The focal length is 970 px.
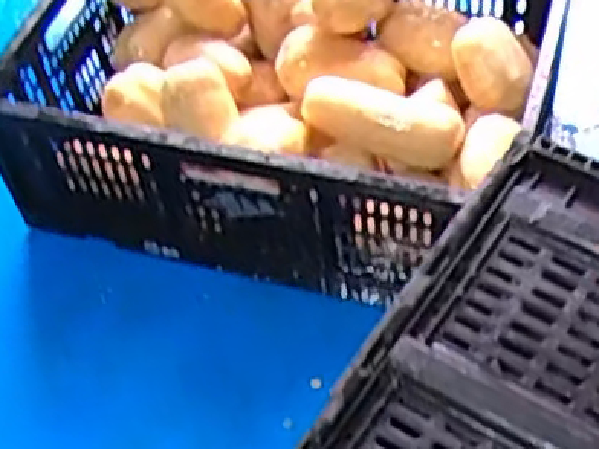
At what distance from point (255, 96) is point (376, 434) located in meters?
0.79

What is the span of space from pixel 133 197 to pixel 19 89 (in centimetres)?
19.3

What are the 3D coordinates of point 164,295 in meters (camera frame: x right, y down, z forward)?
(-0.169, 0.089, 1.228)

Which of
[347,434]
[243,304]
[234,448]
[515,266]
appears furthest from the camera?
[243,304]

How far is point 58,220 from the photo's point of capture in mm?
1259

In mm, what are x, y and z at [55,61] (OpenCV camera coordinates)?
(-331, -222, 1335)

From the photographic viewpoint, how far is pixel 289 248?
1.16m

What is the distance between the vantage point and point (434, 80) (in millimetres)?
1210

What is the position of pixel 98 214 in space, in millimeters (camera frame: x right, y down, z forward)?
(-254, -13, 1246)

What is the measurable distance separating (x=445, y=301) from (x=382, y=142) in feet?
1.69

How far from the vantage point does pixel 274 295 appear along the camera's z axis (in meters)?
1.21

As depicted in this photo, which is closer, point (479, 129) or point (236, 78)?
point (479, 129)

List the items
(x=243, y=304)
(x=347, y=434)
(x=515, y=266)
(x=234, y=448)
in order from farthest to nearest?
(x=243, y=304) > (x=234, y=448) > (x=515, y=266) > (x=347, y=434)

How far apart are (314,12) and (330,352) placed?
45.0 centimetres

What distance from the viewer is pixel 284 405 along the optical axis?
1.09 metres

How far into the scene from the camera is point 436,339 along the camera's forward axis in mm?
638

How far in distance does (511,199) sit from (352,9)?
0.58m

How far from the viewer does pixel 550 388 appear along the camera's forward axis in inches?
23.90

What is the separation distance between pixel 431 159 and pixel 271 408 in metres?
0.35

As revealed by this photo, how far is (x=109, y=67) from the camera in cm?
145.4

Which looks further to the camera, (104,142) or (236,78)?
(236,78)

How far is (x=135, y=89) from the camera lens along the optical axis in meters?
1.24
